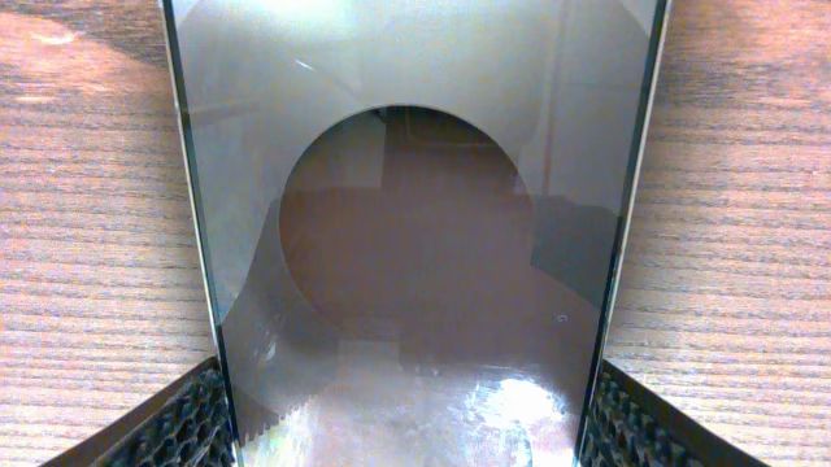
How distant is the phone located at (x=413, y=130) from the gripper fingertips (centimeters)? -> I'd put it at 5.6 centimeters.
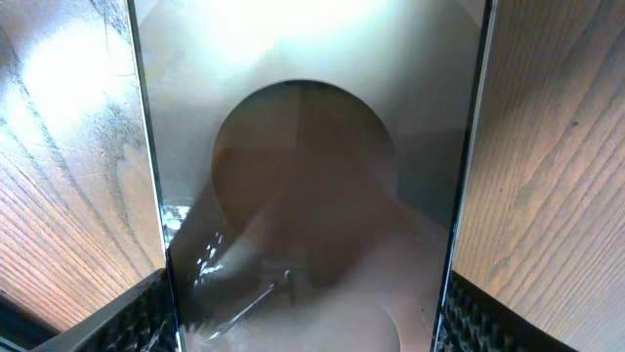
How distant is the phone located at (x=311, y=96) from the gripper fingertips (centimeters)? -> I'd put it at 5.6 centimeters.
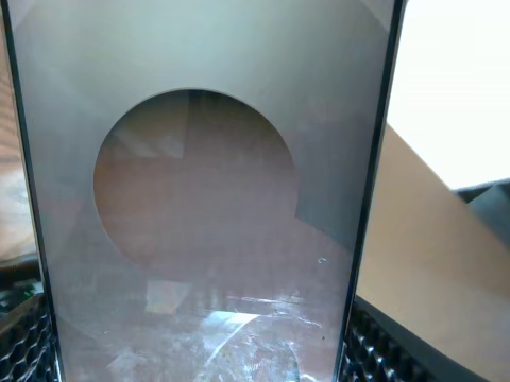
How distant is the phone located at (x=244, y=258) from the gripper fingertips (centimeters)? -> I'd put it at 2.4 centimeters.
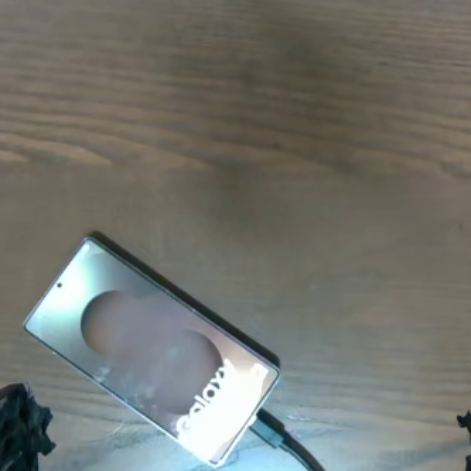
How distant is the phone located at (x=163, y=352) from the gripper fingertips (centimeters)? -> I'd put it at 22.7 centimeters.
